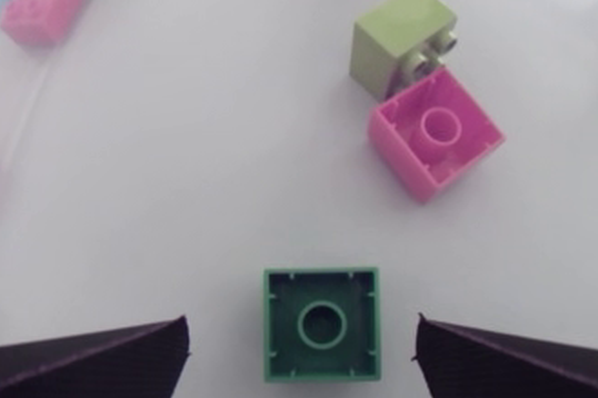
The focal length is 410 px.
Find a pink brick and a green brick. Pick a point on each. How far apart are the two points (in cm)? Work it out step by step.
Pink brick: pixel (433, 133), depth ≈ 12.8 cm
Green brick: pixel (320, 298), depth ≈ 11.5 cm
Offset across the image ≈ 6.3 cm
Depth offset = 12.8 - 11.5 = 1.3 cm
Total distance = √(offset across the image² + depth offset²) = √(6.3² + 1.3²) = 6.4 cm
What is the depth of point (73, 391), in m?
0.059
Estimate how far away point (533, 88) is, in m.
0.145
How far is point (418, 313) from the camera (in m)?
0.129
